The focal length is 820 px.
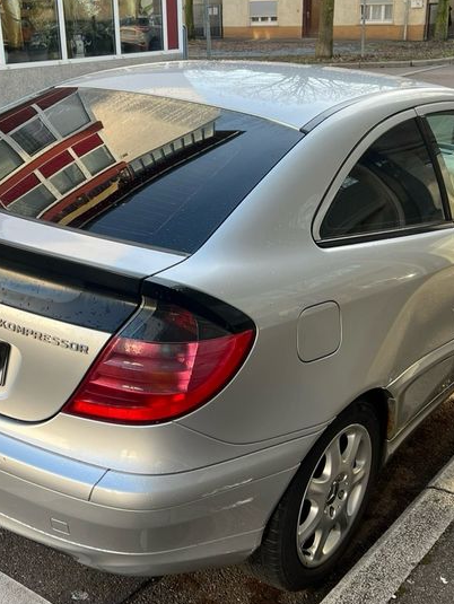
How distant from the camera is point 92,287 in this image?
81.5 inches

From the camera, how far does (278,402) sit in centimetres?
226

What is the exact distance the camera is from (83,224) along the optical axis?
233 cm

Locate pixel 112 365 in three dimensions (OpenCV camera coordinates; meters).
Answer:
(-0.29, 0.16, 2.04)

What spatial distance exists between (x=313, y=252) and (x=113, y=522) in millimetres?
964

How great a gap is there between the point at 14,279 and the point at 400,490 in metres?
2.01

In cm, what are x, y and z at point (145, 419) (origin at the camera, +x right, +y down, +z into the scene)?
(-21, 30, 206)

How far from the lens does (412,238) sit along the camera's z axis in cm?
288

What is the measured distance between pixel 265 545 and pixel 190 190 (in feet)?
3.60

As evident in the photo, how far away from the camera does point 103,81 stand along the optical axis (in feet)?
10.7

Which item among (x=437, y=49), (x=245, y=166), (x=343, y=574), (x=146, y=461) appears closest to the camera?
(x=146, y=461)

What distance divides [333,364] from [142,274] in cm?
70

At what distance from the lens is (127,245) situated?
7.23 feet

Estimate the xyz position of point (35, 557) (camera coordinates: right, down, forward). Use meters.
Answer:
(-0.68, 0.90, 2.85)

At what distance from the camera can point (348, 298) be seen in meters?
2.49

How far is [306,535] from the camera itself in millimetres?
2648

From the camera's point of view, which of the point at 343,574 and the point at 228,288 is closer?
the point at 228,288

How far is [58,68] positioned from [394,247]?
11724mm

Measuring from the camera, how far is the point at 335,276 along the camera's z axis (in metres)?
2.46

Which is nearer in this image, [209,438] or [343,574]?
[209,438]

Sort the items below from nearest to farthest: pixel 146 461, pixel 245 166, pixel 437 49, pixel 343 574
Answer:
pixel 146 461, pixel 245 166, pixel 343 574, pixel 437 49

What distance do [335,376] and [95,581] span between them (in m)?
1.11
